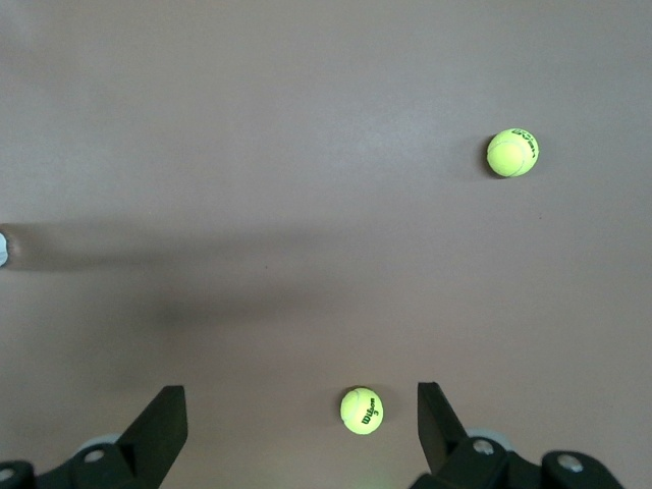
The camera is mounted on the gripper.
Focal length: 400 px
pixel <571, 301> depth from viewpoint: 625 millimeters
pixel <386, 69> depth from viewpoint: 566 millimeters
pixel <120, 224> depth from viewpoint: 611 millimeters
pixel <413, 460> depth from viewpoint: 684 millimeters
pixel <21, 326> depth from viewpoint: 642 millimeters
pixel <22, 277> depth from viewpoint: 627 millimeters
